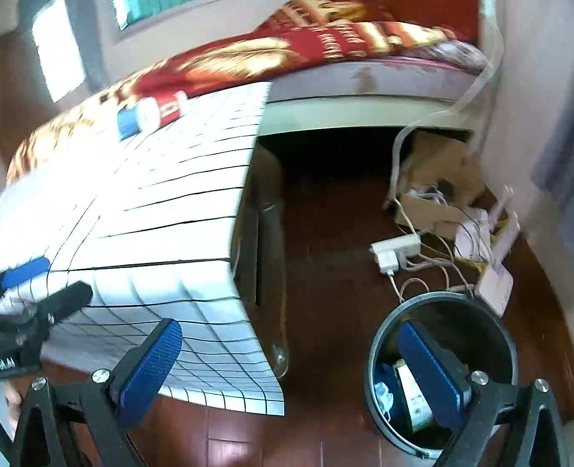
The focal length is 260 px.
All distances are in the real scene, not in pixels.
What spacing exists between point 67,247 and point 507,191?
1.022m

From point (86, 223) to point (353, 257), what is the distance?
0.634 m

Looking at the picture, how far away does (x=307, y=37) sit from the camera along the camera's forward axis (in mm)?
532

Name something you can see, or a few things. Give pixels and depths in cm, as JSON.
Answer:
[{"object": "cardboard box", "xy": [439, 174], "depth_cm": 80.8}, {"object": "white checked cloth", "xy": [151, 216], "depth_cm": 21.8}, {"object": "router", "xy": [498, 280], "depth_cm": 52.3}, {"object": "black trash bin", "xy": [443, 303], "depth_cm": 33.3}]

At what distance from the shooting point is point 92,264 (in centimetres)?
18.9

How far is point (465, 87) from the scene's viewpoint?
0.563 m

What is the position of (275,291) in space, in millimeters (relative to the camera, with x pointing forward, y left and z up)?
(554, 25, -126)

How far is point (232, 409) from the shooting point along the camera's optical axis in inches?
18.09

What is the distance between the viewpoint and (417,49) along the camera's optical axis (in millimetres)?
518

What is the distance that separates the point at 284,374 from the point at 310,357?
0.117 meters

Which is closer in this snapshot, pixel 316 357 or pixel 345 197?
pixel 316 357

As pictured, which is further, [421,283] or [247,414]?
[421,283]

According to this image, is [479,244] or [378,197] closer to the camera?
[479,244]

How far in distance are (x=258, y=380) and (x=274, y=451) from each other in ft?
0.671

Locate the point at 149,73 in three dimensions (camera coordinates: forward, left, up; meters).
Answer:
(0.597, 0.417, 0.493)

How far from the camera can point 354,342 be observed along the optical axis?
1.769 feet

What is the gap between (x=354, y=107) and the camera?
65.6 centimetres

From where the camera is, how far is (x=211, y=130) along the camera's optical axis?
0.347m
